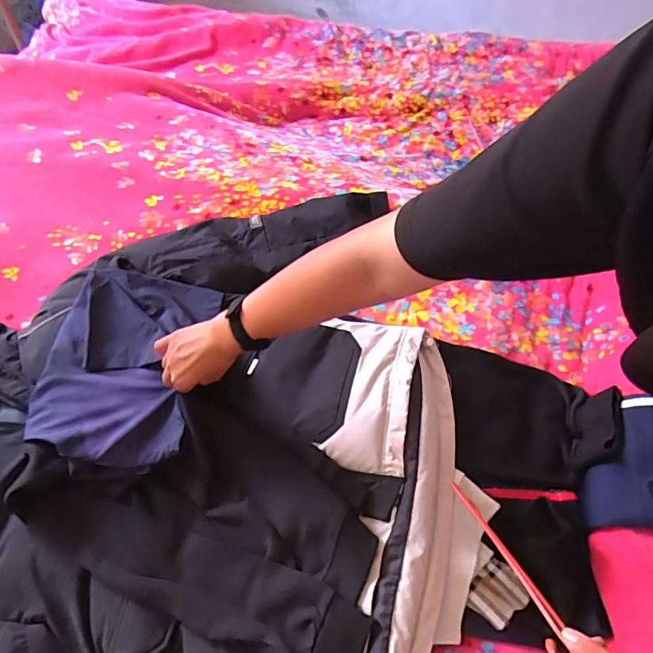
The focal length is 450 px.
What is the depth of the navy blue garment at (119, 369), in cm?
66.8
